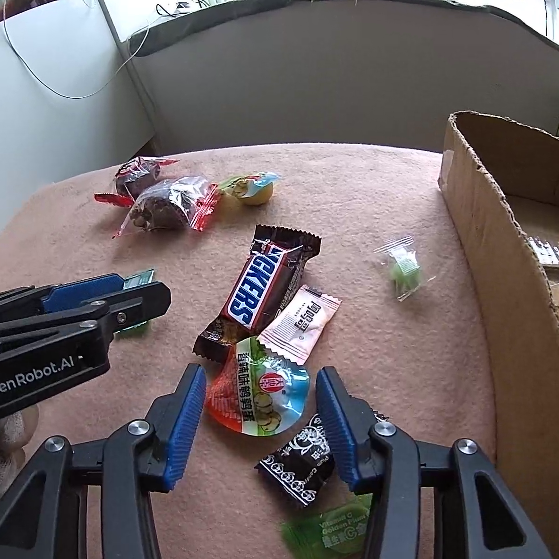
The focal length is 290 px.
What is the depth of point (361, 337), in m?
0.131
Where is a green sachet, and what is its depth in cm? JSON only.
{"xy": [320, 540], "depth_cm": 8.0}
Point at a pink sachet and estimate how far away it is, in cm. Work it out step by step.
Location: (291, 335)
Endpoints: (282, 311), (320, 334)
Apparent size = sqrt((320 - 282)^2 + (334 - 311)^2) = 44 px
Physical size ≈ 2.0 cm
Depth = focal length * physical size / apparent size = 290 * 2.0 / 44 = 13.2 cm
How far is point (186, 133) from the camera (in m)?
0.698
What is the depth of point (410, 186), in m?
0.183
